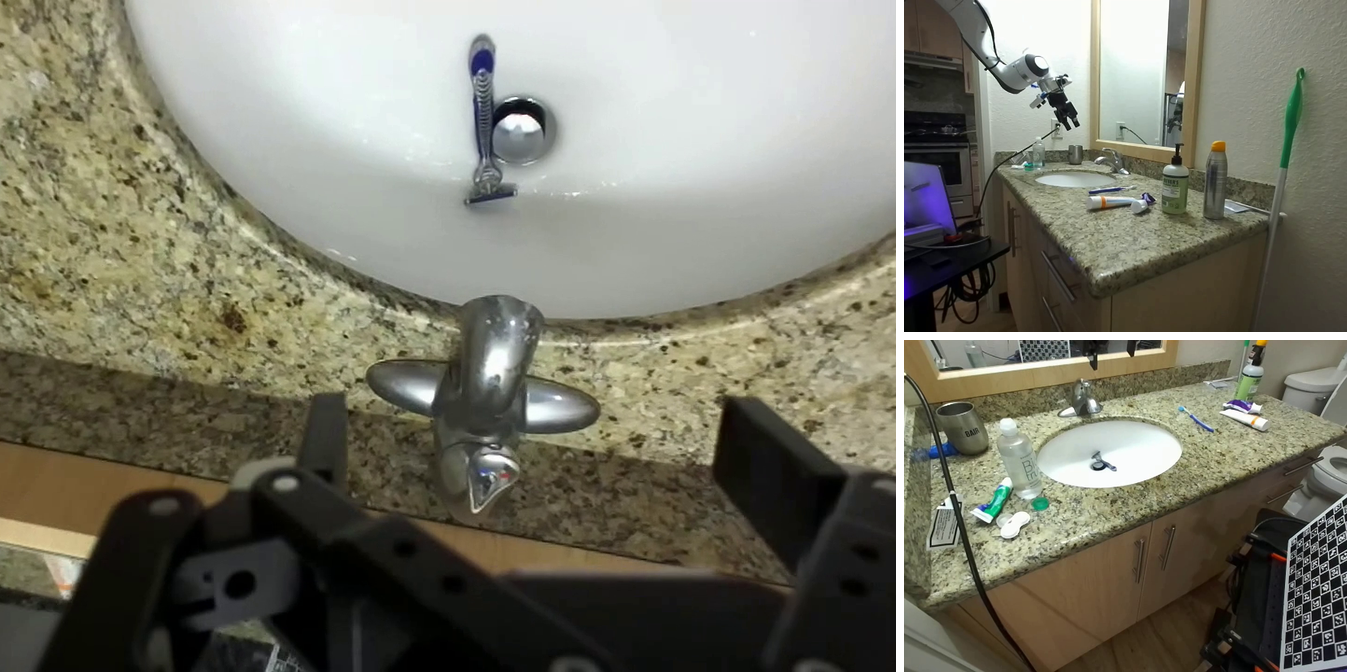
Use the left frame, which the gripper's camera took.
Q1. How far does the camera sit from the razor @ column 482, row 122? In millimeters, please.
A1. Roughly 339mm from the viewpoint.

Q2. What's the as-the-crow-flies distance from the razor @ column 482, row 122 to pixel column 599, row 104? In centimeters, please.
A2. I'd say 5.5cm.

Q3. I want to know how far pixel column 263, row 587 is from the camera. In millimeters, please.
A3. I'd say 113mm.

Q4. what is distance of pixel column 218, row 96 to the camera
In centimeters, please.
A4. Maybe 35.4cm.

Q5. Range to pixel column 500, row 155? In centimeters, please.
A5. Maybe 35.6cm.

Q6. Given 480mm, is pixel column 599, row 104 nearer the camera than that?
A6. Yep

